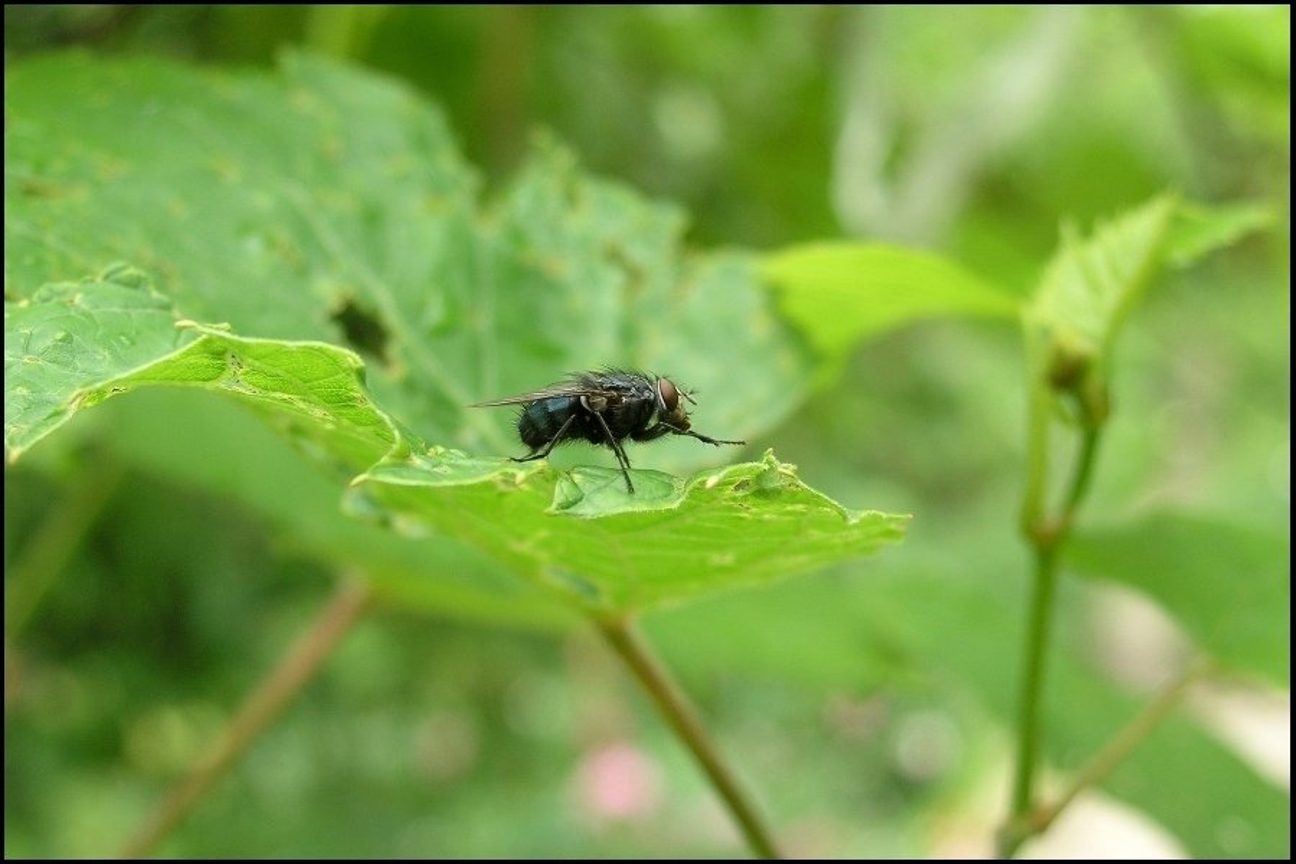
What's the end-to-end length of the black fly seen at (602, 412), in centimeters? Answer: Approximately 1.7 cm.
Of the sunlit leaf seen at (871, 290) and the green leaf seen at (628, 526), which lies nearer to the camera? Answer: The green leaf.
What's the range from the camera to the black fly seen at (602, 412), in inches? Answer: Approximately 4.6 in.
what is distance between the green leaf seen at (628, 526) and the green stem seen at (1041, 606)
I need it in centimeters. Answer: Approximately 3.6 cm.
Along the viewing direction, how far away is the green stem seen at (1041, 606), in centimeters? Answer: Approximately 12.3 cm.
